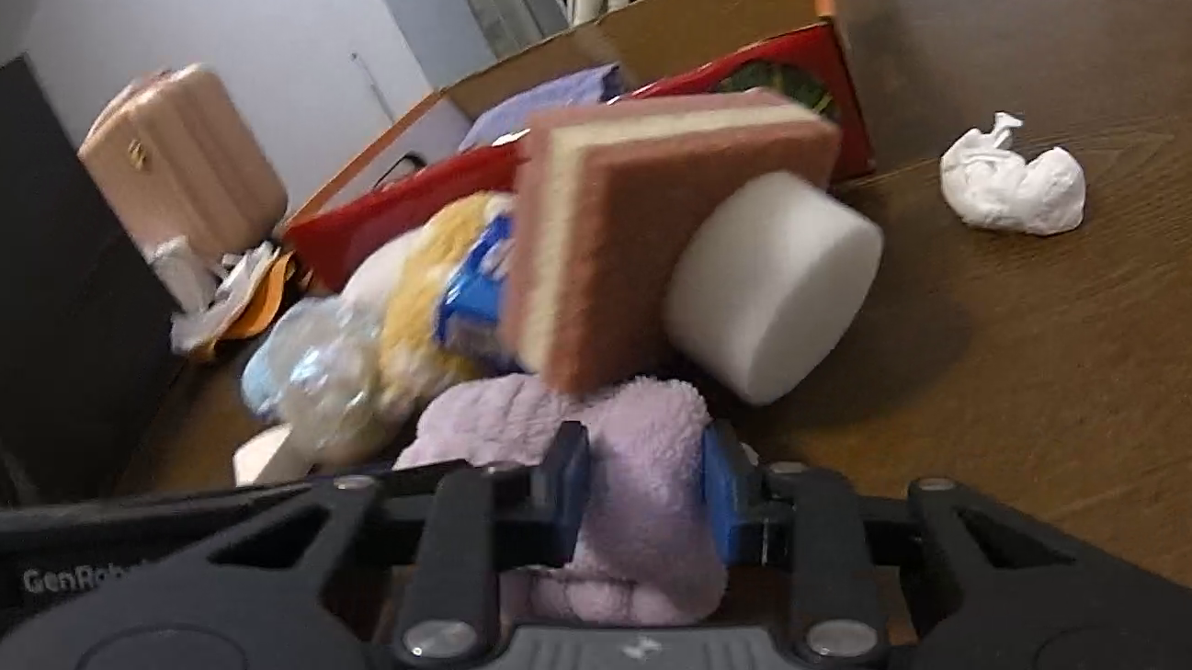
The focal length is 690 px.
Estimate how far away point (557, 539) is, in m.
0.097
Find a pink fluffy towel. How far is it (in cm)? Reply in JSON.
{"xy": [644, 565], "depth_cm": 12.9}
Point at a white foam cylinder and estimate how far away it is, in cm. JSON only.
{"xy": [777, 271], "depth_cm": 16.5}
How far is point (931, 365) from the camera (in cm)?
18.5
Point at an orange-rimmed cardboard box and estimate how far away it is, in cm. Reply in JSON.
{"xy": [665, 51], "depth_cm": 49.6}
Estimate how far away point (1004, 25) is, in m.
0.359
